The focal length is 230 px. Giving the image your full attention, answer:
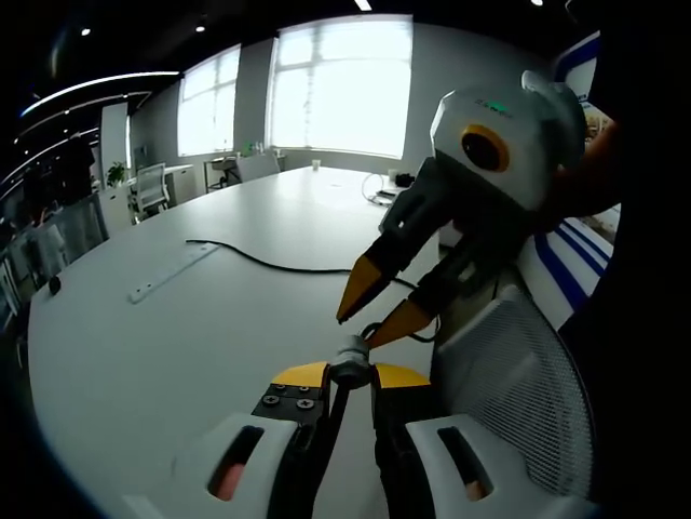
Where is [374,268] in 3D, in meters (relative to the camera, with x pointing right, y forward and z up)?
(0.016, 0.150, -0.005)

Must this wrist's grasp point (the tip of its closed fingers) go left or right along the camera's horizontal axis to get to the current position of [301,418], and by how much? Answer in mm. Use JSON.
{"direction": "left", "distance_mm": 19}

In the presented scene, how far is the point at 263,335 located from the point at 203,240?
0.44 meters

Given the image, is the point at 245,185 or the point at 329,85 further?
the point at 329,85

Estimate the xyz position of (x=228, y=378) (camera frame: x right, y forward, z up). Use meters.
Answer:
(-0.167, 0.253, -0.162)

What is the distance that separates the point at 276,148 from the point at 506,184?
3078 millimetres

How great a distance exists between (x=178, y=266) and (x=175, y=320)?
0.678 ft

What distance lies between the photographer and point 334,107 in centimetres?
215.8

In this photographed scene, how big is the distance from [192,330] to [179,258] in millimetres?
290

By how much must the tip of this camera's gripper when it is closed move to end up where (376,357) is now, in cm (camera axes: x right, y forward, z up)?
(3.6, 20.4, -8.5)

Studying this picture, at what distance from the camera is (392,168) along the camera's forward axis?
7.269 ft

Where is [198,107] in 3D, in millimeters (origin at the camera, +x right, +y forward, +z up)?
(-2716, 2709, 2758)

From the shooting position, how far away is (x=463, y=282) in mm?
125

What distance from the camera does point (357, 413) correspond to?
0.783 feet

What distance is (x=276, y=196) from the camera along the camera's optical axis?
3.402 ft

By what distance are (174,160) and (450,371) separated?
17.732ft

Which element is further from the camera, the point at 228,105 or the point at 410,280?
the point at 228,105

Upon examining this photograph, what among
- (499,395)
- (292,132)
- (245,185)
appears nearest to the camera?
(499,395)

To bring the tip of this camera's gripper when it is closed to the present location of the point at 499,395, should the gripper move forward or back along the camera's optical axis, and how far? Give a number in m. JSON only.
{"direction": "forward", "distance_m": 0.073}

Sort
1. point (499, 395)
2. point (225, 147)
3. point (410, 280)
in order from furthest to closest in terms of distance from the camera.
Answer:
point (225, 147) > point (410, 280) > point (499, 395)

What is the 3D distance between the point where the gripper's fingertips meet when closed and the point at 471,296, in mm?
81

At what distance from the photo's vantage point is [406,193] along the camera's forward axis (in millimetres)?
155

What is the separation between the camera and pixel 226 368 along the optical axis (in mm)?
267

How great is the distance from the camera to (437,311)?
0.13 m

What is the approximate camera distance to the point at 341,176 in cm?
162.1

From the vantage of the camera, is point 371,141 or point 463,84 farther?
point 371,141

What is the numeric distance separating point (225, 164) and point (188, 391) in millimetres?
3214
